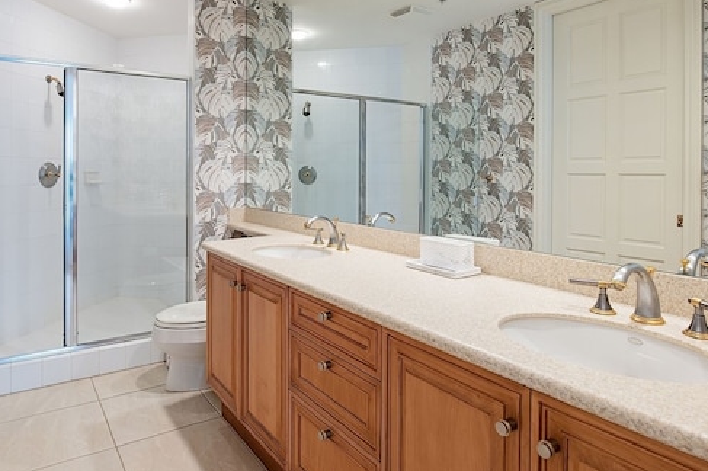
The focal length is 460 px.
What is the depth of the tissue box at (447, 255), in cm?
160.6
